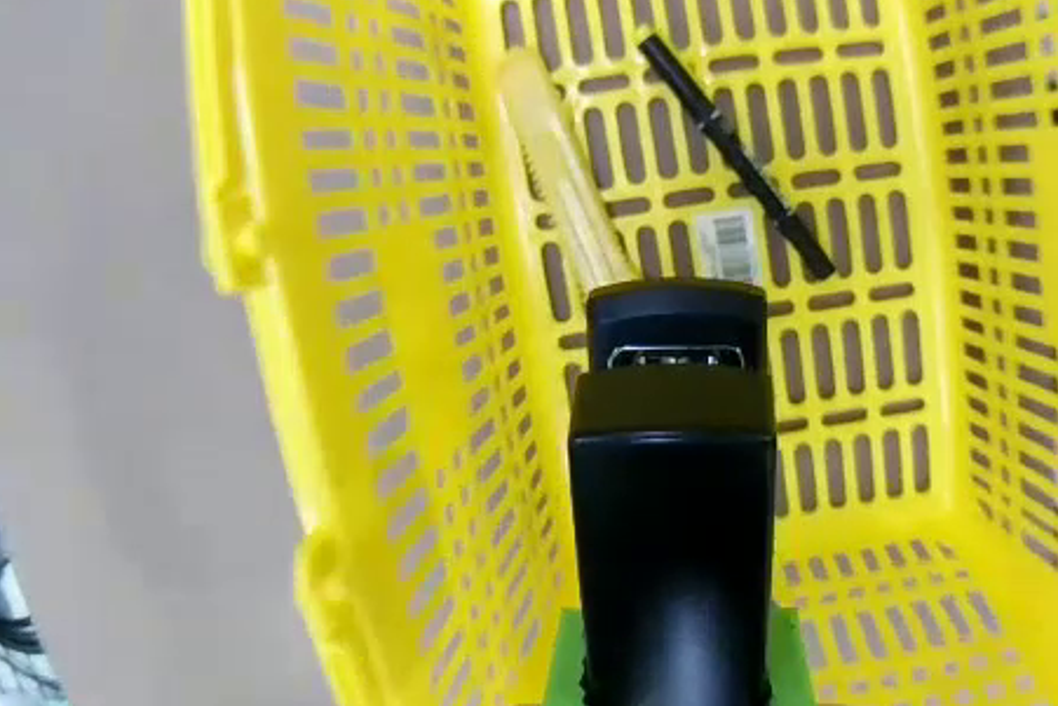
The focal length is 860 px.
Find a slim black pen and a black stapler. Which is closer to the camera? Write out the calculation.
Slim black pen: pixel (733, 155), depth ≈ 29.9 cm
Black stapler: pixel (672, 585), depth ≈ 11.9 cm
Depths: 11.9 < 29.9
Closer to the camera: black stapler
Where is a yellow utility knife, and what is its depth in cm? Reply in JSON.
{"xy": [561, 179], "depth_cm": 29.7}
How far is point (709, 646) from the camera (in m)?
0.122
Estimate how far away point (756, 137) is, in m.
0.305
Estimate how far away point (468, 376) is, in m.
0.268
